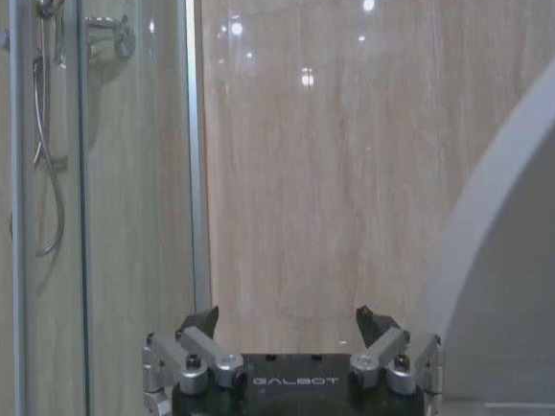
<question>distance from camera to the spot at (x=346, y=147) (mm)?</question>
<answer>About 779 millimetres</answer>
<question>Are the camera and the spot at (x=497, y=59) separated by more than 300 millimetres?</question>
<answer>Yes</answer>
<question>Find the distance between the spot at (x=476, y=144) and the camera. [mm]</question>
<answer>About 720 millimetres</answer>
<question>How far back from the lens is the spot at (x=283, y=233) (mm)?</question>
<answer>About 791 millimetres</answer>
